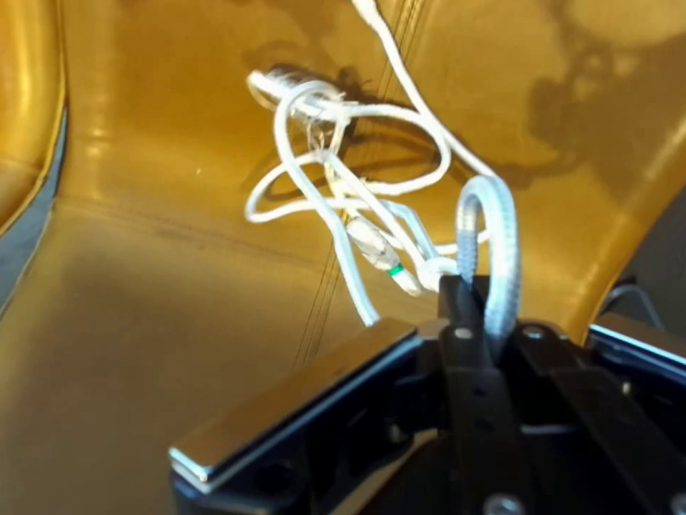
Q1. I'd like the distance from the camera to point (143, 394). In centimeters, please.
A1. Approx. 32.0 centimeters.

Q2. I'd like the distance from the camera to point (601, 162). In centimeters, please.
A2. Approx. 33.9 centimeters.

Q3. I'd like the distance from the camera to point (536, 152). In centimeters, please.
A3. Approx. 34.6 centimeters.

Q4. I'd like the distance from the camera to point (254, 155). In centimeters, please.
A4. Approx. 38.5 centimeters.

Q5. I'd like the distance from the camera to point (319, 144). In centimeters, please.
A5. Approx. 36.4 centimeters.

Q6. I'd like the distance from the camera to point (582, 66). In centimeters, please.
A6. Approx. 31.4 centimeters.

